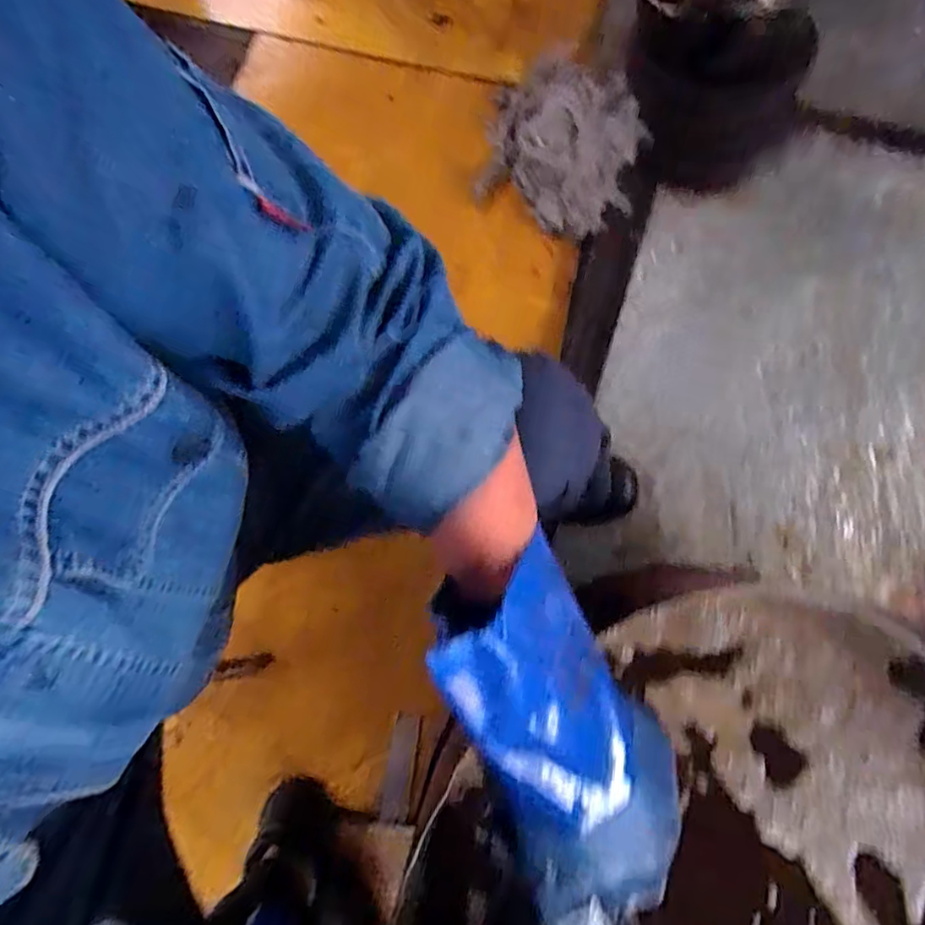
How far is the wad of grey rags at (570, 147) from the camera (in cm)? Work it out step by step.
Edge pixels: (590, 65), (545, 232)
Actual size ≈ 29.6 cm
Size in the image = √((590 − 545)² + (232 − 65)²) = 173 px
Focal length ≈ 570 px
Depth = focal length × actual size ÷ size in the image = 570 × 29.6 ÷ 173 = 97.5 cm
